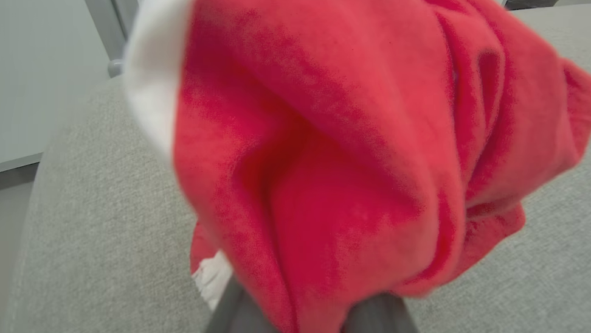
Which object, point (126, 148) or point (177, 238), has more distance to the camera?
point (126, 148)

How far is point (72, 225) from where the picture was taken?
7.7 in

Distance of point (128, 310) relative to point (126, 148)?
5.0 in

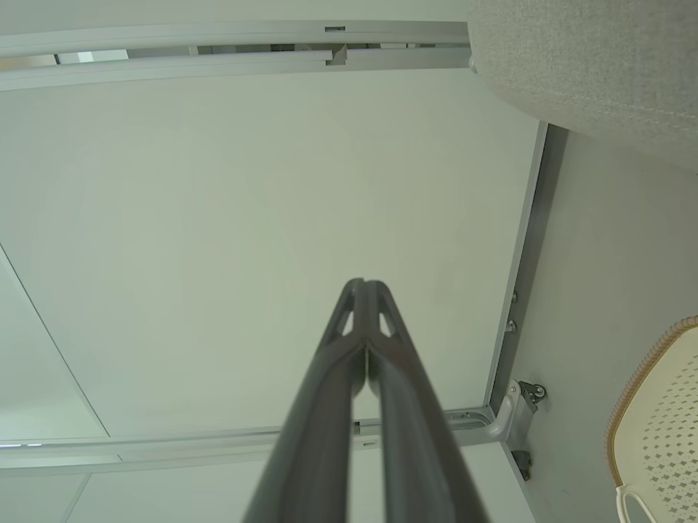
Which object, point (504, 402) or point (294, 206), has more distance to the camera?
point (504, 402)

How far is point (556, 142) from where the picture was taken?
30.4 in

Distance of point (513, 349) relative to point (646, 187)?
24.2 in

